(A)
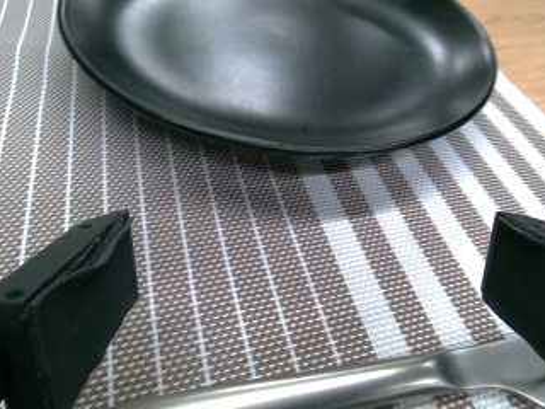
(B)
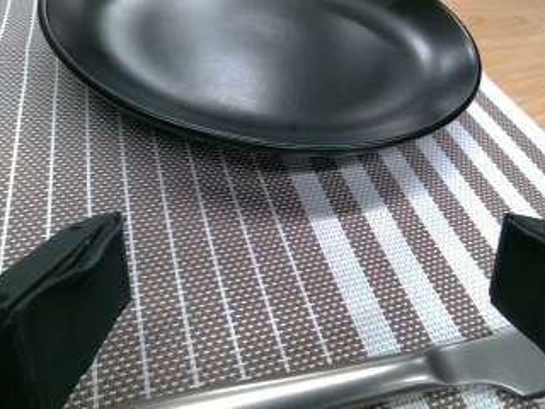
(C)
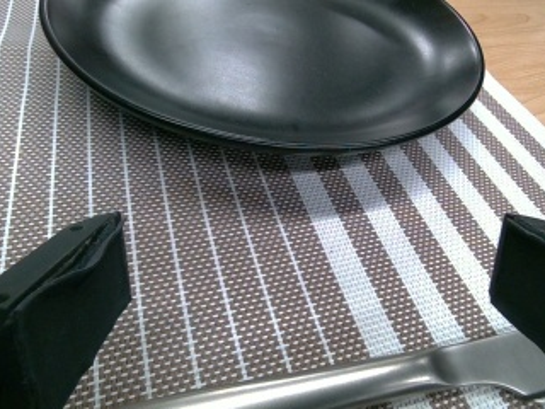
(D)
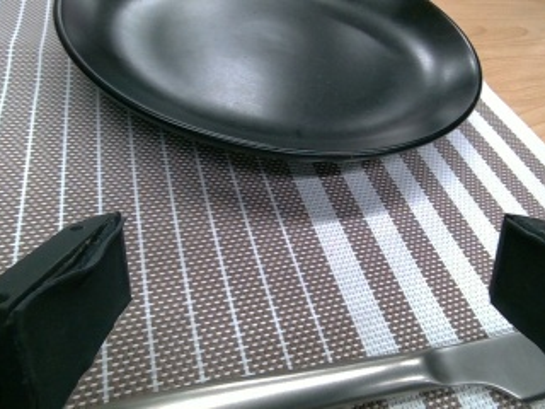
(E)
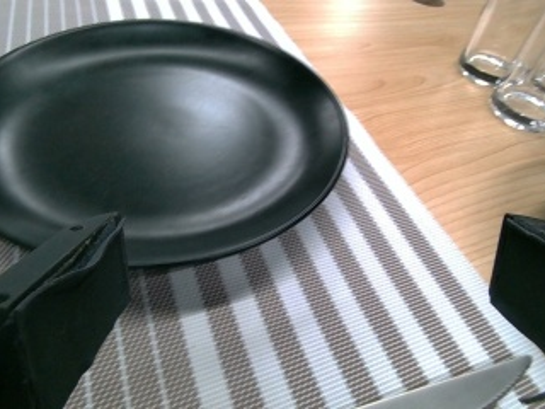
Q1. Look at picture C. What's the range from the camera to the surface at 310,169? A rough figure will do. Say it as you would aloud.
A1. Six inches.

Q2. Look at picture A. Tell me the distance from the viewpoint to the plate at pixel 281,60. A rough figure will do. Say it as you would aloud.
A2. Eight inches.

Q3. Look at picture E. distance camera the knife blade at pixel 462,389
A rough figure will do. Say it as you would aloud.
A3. Six inches.

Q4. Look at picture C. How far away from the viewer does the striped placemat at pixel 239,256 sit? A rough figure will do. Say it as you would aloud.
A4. Five inches.

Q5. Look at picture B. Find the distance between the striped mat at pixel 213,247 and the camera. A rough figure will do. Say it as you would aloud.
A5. Five inches.

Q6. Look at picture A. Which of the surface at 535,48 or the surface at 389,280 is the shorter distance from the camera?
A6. The surface at 389,280.

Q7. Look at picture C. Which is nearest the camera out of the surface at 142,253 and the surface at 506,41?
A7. The surface at 142,253.

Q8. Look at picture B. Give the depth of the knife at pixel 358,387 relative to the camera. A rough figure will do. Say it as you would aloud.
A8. Four inches.

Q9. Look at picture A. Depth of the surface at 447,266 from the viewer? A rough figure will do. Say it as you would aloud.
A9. Five inches.

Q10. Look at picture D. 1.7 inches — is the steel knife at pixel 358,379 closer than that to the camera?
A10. No.

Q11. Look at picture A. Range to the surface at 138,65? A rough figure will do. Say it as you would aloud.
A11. Seven inches.

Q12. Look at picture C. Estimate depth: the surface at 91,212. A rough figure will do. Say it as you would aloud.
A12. Five inches.

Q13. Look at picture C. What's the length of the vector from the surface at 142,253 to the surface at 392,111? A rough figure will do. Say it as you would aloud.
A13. Five inches.

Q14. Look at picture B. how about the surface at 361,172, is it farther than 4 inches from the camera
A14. Yes.

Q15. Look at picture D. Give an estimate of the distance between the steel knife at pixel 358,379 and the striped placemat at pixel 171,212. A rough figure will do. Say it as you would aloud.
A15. Three inches.

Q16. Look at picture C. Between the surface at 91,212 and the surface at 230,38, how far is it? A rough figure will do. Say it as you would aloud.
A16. Five inches.

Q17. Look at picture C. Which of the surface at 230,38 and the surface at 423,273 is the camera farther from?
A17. The surface at 230,38.

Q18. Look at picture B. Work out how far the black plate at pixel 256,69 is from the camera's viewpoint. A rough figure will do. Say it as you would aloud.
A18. Seven inches.

